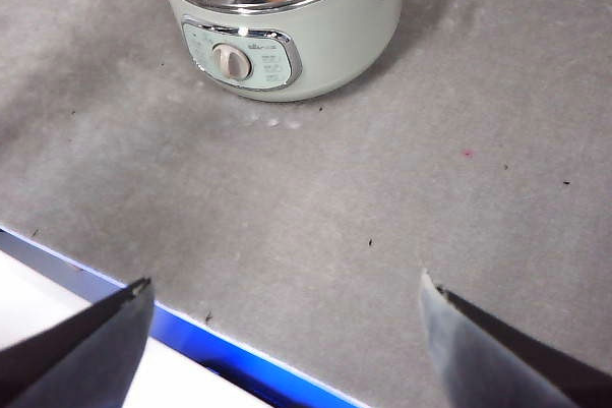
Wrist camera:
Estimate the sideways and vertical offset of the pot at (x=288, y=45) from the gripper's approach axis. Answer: Move the gripper 0.5 centimeters to the left and 5.4 centimeters up.
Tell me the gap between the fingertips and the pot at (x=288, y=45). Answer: That's about 32.4 centimeters.
